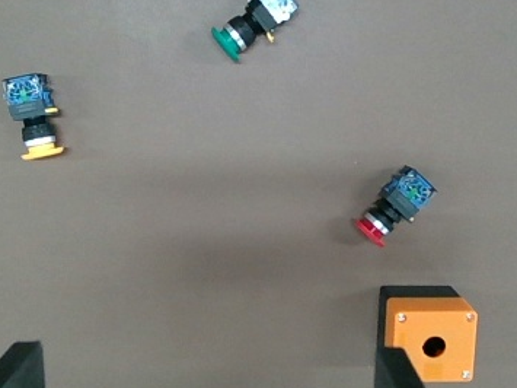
Q: What does the orange box measure across?
A: It's about 8.8 centimetres across.
Q: Say the depth of the orange box.
A: Maybe 52.1 centimetres.
